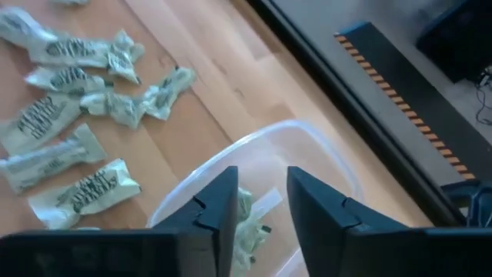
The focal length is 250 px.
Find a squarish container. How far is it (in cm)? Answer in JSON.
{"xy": [287, 143], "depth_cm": 23.3}
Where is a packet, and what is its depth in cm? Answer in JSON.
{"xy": [72, 201], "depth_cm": 15.7}
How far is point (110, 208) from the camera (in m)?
0.167
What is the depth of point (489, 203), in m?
0.235
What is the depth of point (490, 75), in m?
2.006
